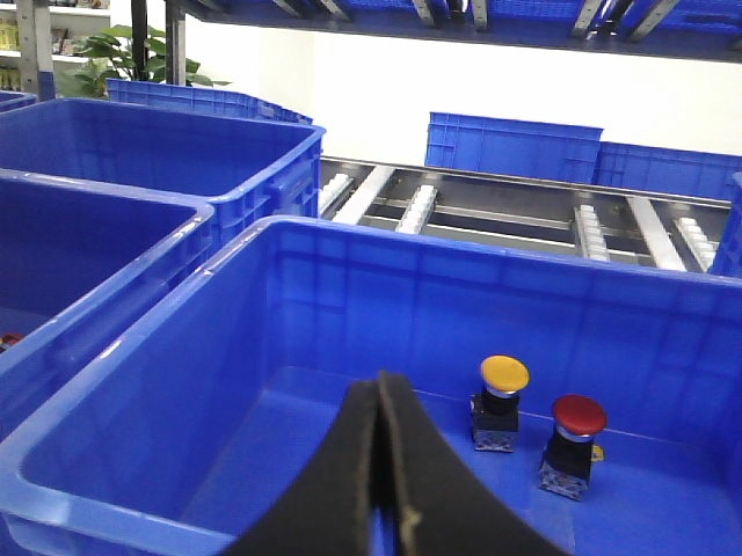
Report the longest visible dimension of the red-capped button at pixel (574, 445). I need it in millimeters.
Roughly 76 mm at its longest.
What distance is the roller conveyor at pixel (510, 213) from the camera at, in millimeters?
I'd estimate 980 mm.
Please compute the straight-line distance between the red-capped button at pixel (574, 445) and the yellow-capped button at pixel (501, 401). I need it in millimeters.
Around 59 mm, point to point.
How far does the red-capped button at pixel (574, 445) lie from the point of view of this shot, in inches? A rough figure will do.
Depth: 15 in.
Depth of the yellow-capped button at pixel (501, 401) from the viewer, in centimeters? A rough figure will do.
43 cm or so.
